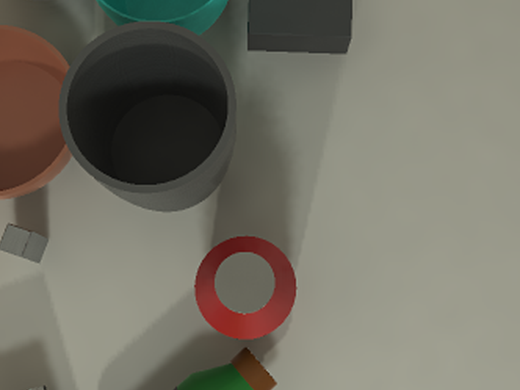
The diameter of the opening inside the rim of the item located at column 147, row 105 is 87 millimeters.
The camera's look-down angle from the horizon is 82°.
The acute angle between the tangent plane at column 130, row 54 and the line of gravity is 1°.
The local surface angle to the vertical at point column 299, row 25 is 89°.
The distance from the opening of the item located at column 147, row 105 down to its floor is 127 millimeters.
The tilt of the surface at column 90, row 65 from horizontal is 89°.
